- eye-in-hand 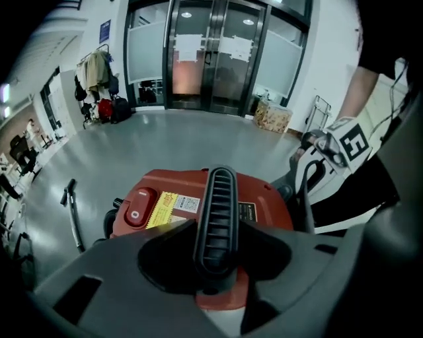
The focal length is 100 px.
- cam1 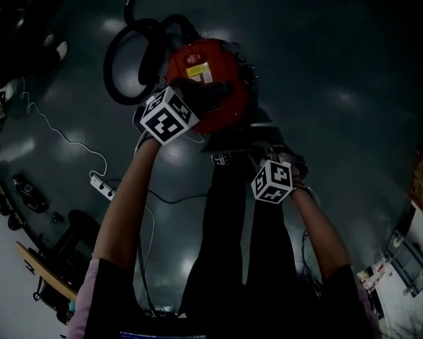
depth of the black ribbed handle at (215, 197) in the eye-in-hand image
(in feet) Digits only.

0.3

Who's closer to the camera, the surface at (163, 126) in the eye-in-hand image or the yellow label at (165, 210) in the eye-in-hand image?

yellow label at (165, 210) in the eye-in-hand image

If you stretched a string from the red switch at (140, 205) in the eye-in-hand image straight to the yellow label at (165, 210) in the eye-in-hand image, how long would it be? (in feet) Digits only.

0.1

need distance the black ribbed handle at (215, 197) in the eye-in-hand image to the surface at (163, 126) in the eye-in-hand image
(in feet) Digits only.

5.0

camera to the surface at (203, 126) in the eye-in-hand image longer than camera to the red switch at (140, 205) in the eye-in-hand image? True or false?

true

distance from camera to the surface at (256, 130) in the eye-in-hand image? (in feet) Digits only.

5.2

